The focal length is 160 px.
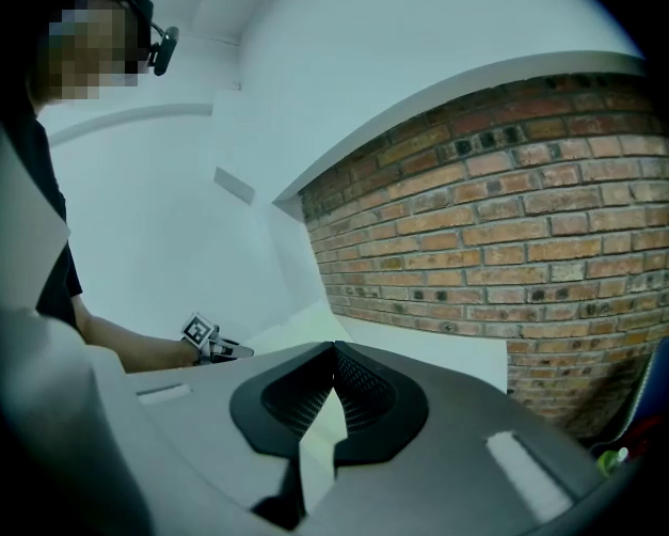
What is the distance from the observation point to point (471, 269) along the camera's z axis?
0.375m

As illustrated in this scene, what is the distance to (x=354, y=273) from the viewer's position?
69.9 centimetres

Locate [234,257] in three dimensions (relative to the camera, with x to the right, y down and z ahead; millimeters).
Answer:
(-503, -49, 734)

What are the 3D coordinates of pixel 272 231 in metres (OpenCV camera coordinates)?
(-0.299, -0.177, 0.741)

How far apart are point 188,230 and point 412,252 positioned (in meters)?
0.964

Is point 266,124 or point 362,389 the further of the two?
point 266,124

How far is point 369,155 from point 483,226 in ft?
1.369

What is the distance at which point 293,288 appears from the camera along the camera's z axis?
2.627 ft

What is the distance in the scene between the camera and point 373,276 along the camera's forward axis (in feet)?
2.062

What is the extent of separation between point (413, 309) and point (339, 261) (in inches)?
14.81

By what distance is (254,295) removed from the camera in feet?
2.514

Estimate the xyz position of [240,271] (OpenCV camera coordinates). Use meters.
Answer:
(-0.473, 0.020, 0.748)

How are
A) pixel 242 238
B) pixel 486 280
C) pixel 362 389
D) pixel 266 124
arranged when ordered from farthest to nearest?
pixel 242 238 → pixel 266 124 → pixel 486 280 → pixel 362 389

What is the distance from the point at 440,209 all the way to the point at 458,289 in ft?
0.805

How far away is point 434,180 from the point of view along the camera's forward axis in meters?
0.373

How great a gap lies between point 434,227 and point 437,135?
0.266 m

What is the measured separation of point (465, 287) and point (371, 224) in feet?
1.228

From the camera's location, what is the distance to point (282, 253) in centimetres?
76.9

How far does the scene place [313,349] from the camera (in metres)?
0.095

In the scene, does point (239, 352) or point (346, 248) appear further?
point (346, 248)

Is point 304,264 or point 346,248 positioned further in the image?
point 304,264

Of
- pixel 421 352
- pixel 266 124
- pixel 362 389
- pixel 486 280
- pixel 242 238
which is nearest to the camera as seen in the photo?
pixel 362 389

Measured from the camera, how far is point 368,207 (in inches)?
21.71
